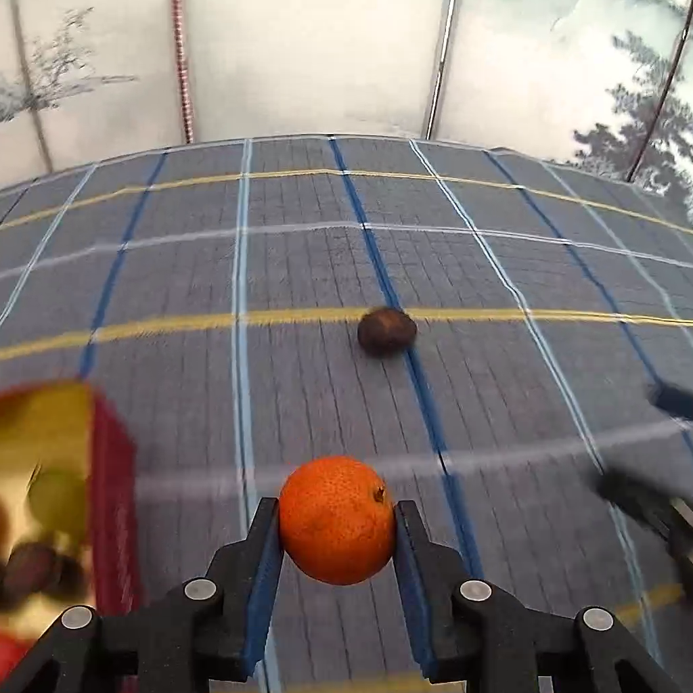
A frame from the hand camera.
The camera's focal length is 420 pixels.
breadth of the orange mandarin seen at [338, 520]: 2.9 cm
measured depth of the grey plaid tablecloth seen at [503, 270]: 31.1 cm
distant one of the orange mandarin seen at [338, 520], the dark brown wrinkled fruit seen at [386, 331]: the dark brown wrinkled fruit
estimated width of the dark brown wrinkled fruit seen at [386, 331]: 3.6 cm
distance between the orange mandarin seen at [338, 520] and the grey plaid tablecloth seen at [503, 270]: 29.1 cm
